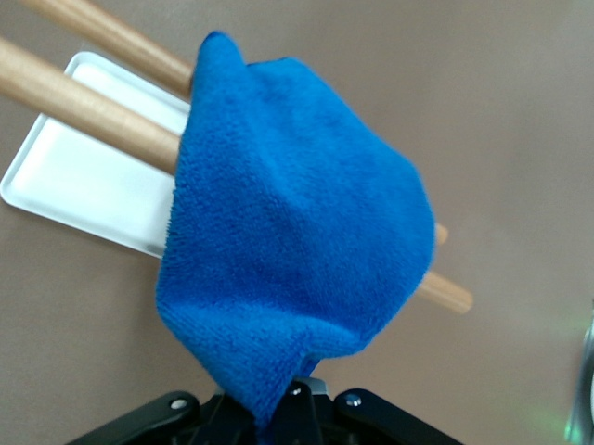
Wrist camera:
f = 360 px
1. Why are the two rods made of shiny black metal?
They aren't; the rods look like light-coloured wood.
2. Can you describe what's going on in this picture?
A blue fuzzy cloth is draped over two pale wooden rods, with a black gripper at the bottom edge of the view. A white rectangular tray lies partly hidden beneath the rods on a plain brownish surface.
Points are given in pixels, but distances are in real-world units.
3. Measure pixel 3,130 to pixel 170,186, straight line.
roughly 3.8 in
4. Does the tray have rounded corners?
Yes, it does.
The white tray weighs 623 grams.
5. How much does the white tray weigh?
623 grams.
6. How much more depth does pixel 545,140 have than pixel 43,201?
About 10.1 in further away.
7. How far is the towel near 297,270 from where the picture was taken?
The depth is 5.1 in.
